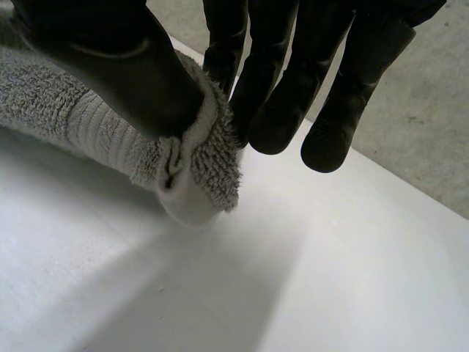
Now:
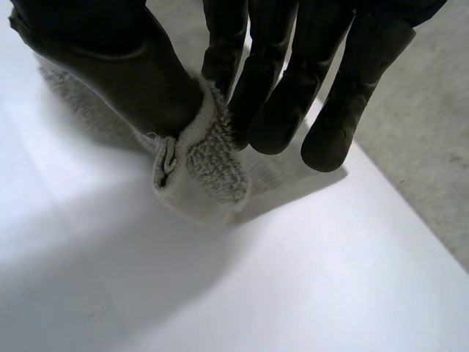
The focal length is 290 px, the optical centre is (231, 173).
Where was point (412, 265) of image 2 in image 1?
[408, 215]
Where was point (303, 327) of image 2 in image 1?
[334, 274]
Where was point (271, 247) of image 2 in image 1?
[285, 219]
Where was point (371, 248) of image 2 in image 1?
[368, 208]
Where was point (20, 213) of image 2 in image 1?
[76, 225]
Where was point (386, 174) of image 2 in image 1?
[360, 150]
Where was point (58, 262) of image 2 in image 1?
[119, 256]
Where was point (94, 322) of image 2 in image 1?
[165, 295]
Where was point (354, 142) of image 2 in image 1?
hidden
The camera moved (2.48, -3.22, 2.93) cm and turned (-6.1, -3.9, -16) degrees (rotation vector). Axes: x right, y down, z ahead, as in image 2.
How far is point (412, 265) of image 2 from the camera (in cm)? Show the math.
Match in image 1: (408, 215)
Lens distortion: small
Corrected for the turn = (408, 215) rotated by (6.1, 3.9, 16) degrees = (417, 236)
Shift in y = 236 − 265 = -29 px
Pixels from centre = 236 − 173 = 63 px
Depth = (focal length × move down − pixels from centre × move ahead) / shift = (290 × (-3.22) − 63 × 2.93) / (-29) = (-933.8 − 184.59) / (-29) = -1118.39 / (-29) = 38.6 cm
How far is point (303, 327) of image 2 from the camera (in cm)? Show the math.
Match in image 1: (334, 274)
Lens distortion: small
Corrected for the turn = (334, 274) rotated by (6.1, 3.9, 16) degrees = (325, 269)
Shift in y = 269 − 327 = -58 px
Pixels from centre = 269 − 173 = 96 px
Depth = (focal length × move down − pixels from centre × move ahead) / shift = (290 × (-3.22) − 96 × 2.93) / (-58) = (-933.8 − 281.28) / (-58) = -1215.08 / (-58) = 20.9 cm
